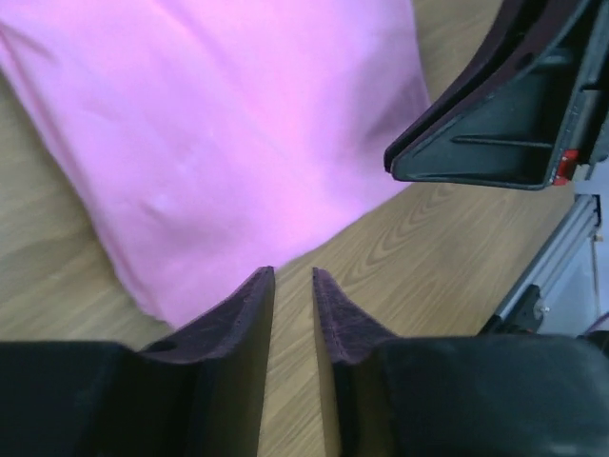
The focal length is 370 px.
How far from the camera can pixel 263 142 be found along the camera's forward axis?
0.229m

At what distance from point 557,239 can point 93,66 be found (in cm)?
60.6

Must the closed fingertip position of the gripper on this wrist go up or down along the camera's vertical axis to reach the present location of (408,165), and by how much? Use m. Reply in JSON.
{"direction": "up", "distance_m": 0.053}

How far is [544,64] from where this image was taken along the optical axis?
171 millimetres

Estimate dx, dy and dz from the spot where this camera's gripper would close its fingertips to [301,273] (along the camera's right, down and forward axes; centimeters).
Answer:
(0.2, 1.2, 11.1)

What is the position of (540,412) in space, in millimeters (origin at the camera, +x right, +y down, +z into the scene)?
(19, 14, 30)

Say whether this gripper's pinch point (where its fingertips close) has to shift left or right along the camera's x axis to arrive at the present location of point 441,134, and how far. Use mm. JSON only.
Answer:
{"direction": "right", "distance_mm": 76}

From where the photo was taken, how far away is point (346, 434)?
0.213 feet

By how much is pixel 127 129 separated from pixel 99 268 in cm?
7.1

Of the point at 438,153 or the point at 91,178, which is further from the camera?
the point at 438,153

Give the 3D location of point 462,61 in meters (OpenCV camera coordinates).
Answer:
(0.145, -0.161, 0.344)

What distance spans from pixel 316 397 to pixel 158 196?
19.1cm

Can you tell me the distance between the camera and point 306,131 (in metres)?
0.247

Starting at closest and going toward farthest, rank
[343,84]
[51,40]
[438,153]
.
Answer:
[51,40] < [438,153] < [343,84]

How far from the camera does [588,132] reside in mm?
187

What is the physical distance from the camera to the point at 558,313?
0.580 meters

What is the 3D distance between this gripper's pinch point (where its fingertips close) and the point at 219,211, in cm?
8.6

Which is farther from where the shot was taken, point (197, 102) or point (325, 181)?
point (325, 181)

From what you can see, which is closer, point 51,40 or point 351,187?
point 51,40

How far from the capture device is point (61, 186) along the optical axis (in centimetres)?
16.9

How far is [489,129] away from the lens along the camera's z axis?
0.633 ft

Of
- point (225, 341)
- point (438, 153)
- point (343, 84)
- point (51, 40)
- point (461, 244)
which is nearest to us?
point (225, 341)

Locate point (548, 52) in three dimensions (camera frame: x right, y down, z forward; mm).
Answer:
(108, -81, 165)

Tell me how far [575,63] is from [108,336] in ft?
0.854

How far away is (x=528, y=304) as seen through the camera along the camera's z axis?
49.0 centimetres

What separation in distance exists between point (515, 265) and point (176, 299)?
1.413 ft

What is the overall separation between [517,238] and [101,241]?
462mm
